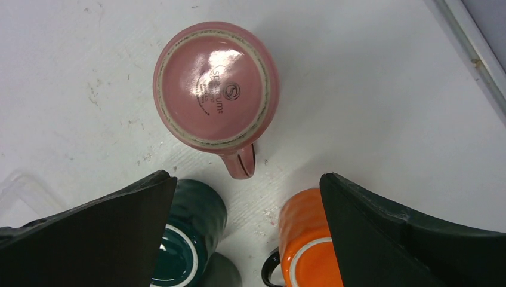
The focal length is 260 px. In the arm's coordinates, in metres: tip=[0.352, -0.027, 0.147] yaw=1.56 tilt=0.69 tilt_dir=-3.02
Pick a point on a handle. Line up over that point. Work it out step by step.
Handle: at (239, 161)
Where the gripper would land: (261, 135)
Offset right in the image ~ -0.015 m
Offset up in the image ~ -0.012 m
Image right, in the arm's axes = (cos(yaw), sin(yaw)) = (cos(1.56), sin(1.56)) = (0.011, 1.000)
Image up, in the arm's axes = (-sin(yaw), cos(yaw)) = (-1.000, 0.011)
Move = offset right * image right + offset up * image up = -0.015 * (0.011, 1.000) + (-0.012) * (-1.000, 0.011) = (0.012, -0.015) m
Target = tip + move = (0.352, -0.027) + (0.012, -0.015) = (0.364, -0.042) m
Distance to move = sqrt(0.012**2 + (-0.015)**2) = 0.019 m
Lined up before the move (within 0.02 m)? 0.019 < 0.02, so yes
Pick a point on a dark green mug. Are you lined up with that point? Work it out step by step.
Dark green mug: at (197, 216)
Where the gripper would land: (261, 135)
Offset right in the image ~ -0.056 m
Offset up in the image ~ -0.069 m
Image right, in the arm's axes = (cos(yaw), sin(yaw)) = (cos(1.56), sin(1.56)) = (0.011, 1.000)
Image up, in the arm's axes = (-sin(yaw), cos(yaw)) = (-1.000, 0.011)
Move = offset right * image right + offset up * image up = -0.056 * (0.011, 1.000) + (-0.069) * (-1.000, 0.011) = (0.068, -0.057) m
Target = tip + move = (0.352, -0.027) + (0.068, -0.057) = (0.420, -0.084) m
Distance to move = sqrt(0.068**2 + (-0.057)**2) = 0.089 m
Lined up (within 0.02 m)? 0.089 >= 0.02, so no
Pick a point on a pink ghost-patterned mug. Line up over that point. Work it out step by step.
Pink ghost-patterned mug: at (216, 78)
Where the gripper would land: (261, 135)
Offset right in the image ~ -0.019 m
Offset up in the image ~ 0.055 m
Image right, in the arm's axes = (cos(yaw), sin(yaw)) = (cos(1.56), sin(1.56)) = (0.011, 1.000)
Image up, in the arm's axes = (-sin(yaw), cos(yaw)) = (-1.000, 0.011)
Move = offset right * image right + offset up * image up = -0.019 * (0.011, 1.000) + 0.055 * (-1.000, 0.011) = (-0.055, -0.018) m
Target = tip + move = (0.352, -0.027) + (-0.055, -0.018) = (0.297, -0.045) m
Distance to move = sqrt((-0.055)**2 + (-0.018)**2) = 0.058 m
Lined up before the move (within 0.02 m)? 0.058 >= 0.02, so no
